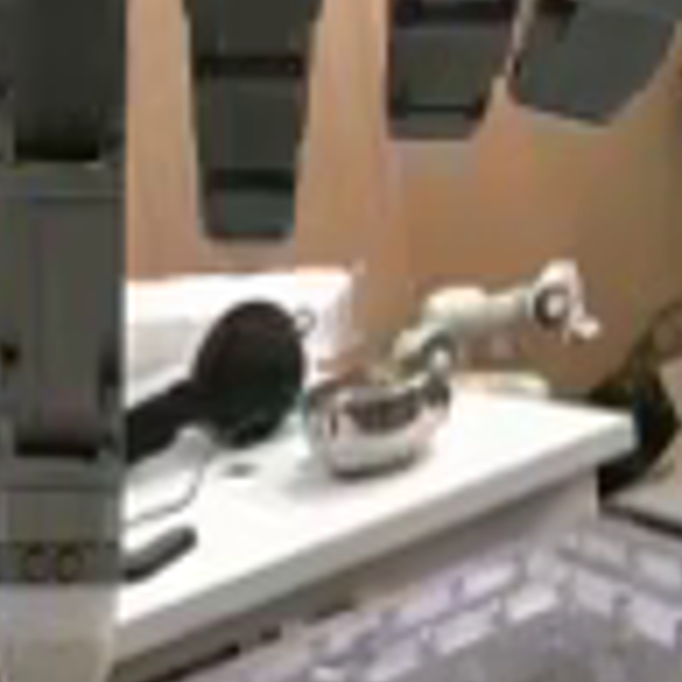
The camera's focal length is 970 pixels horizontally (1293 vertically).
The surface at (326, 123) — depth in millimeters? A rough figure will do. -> 2737 mm.
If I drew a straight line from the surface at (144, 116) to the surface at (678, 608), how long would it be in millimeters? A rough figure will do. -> 2373 mm.
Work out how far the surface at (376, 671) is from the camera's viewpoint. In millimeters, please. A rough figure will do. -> 281 mm.
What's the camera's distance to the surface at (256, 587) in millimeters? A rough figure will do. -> 609 mm.
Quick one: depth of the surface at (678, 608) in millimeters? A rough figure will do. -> 280 mm.
